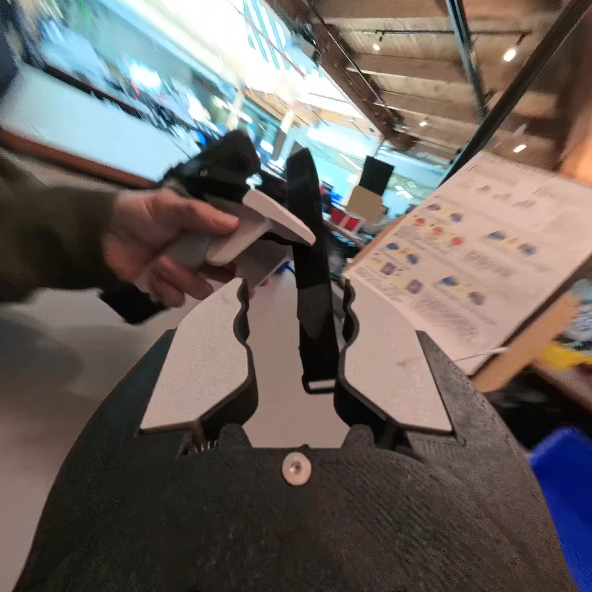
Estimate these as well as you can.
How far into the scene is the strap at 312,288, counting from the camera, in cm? That's 15.4 cm.
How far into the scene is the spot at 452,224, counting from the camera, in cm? That's 50.7 cm.
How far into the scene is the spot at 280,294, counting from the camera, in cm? That's 57.4 cm.
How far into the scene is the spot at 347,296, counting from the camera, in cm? That's 12.0 cm.
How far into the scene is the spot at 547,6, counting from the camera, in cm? That's 233.6 cm.
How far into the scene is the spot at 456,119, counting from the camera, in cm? That's 489.3 cm.
